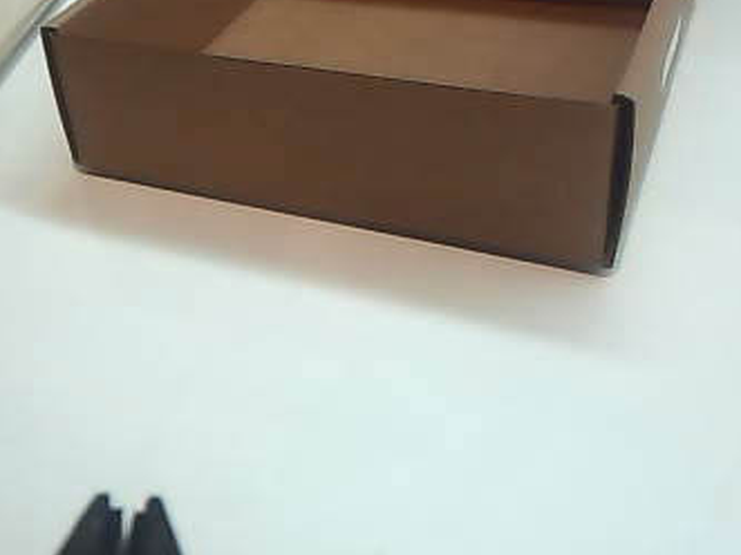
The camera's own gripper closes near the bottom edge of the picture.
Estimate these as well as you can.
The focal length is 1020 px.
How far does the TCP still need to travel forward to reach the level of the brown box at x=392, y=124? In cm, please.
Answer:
21.3 cm
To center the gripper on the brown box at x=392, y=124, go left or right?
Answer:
right
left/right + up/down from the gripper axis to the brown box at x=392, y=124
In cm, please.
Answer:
right: 5.7 cm, down: 7.9 cm
